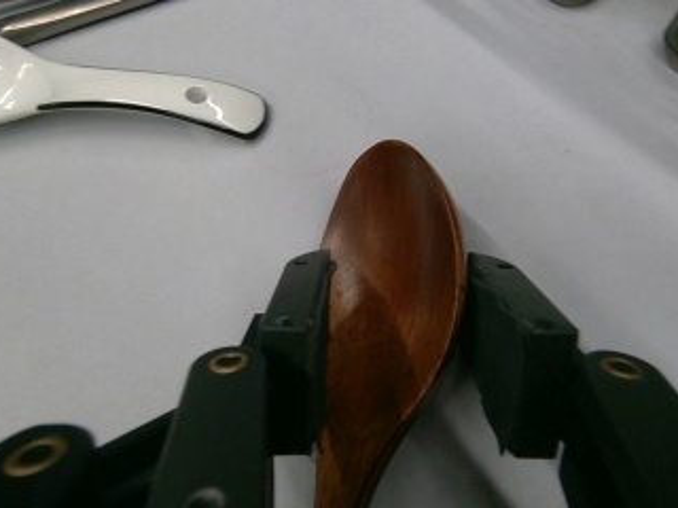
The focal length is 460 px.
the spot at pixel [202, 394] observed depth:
6.1 centimeters
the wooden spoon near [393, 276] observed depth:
9.2 centimeters
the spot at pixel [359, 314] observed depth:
9.1 centimeters
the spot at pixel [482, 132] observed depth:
13.2 centimeters
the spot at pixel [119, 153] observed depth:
14.4 centimeters
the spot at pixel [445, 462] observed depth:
9.8 centimeters
